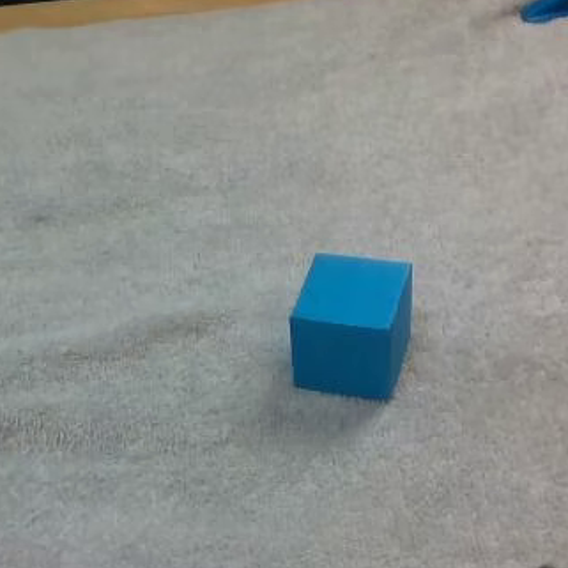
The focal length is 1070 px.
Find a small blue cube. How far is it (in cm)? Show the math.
Position in the image: (351, 321)
Edge pixels: (343, 393), (357, 259)
Size in the image = √((357 − 343)² + (393 − 259)²) = 135 px
Physical size ≈ 5.4 cm
Distance from the camera = focal length × physical size ÷ size in the image = 1070 × 5.4 ÷ 135 = 42.8 cm
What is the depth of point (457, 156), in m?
0.54
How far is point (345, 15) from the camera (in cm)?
64.6
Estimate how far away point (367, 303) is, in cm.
41.5
